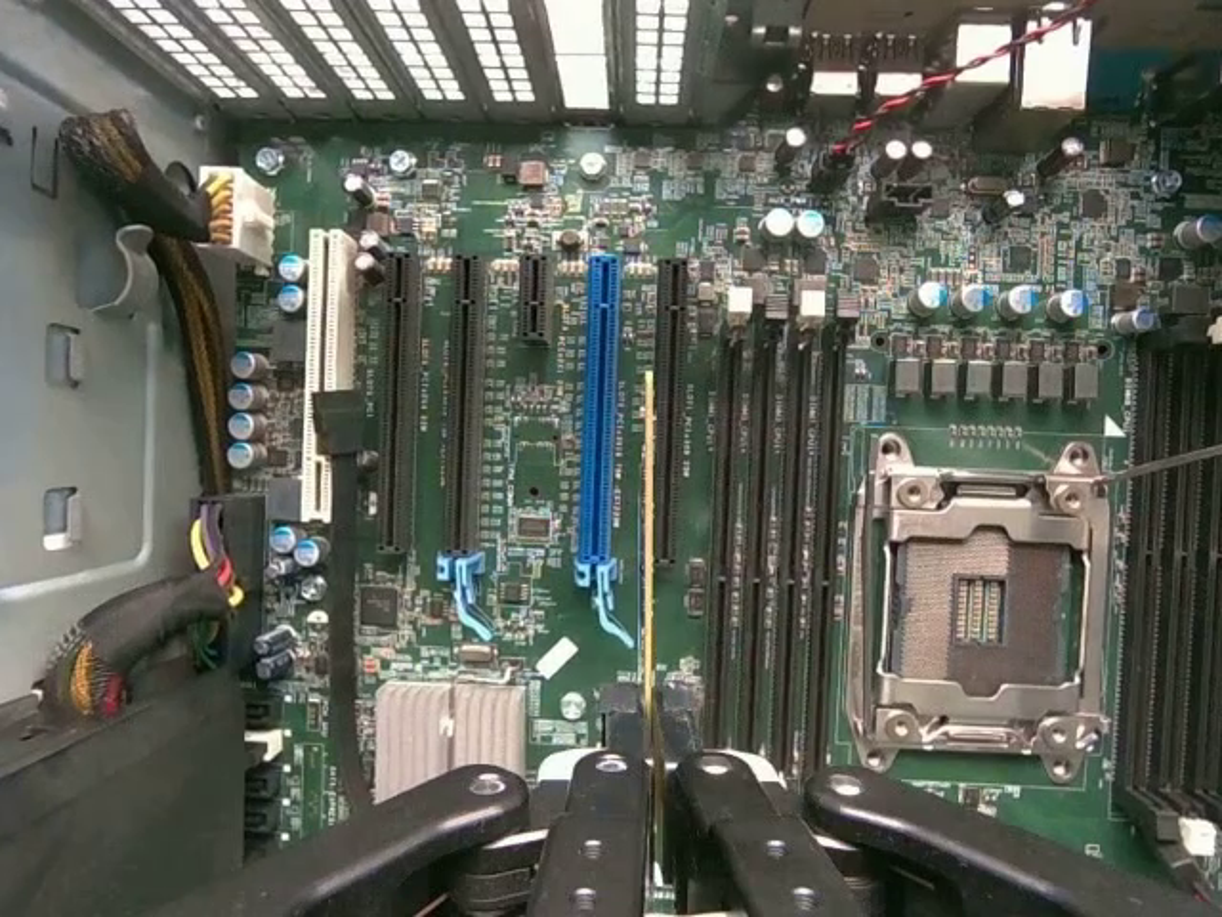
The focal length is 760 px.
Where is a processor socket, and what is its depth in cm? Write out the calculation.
Pixel: (978, 610)
Endpoints: (975, 752), (986, 469)
Span in pixels = √((986 - 975)² + (752 - 469)²) = 283 px
Actual span ≈ 8.5 cm
Distance = focal length × actual span / span in pixels = 760 × 8.5 / 283 = 22.8 cm
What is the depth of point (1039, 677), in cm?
22.5
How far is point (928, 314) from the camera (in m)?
0.23
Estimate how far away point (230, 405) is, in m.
0.23
